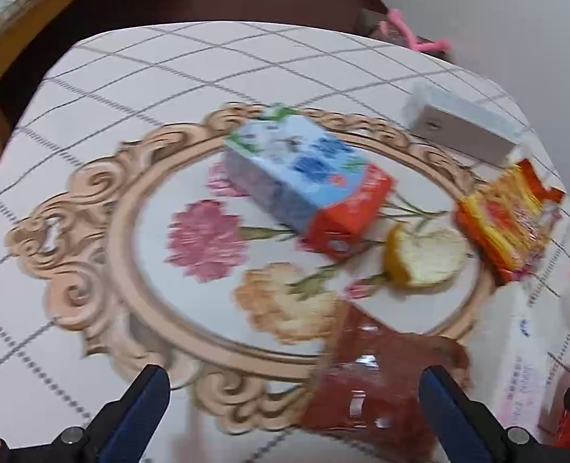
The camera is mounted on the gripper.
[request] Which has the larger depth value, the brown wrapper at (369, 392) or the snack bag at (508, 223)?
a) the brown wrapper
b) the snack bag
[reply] b) the snack bag
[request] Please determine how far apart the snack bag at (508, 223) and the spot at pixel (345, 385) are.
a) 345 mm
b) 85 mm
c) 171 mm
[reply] c) 171 mm
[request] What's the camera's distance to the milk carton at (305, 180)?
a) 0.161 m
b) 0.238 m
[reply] a) 0.161 m
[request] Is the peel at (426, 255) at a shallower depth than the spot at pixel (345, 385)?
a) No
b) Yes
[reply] a) No
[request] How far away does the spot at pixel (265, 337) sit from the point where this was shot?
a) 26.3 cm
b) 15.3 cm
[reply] b) 15.3 cm
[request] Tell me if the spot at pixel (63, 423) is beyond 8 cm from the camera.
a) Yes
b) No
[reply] a) Yes
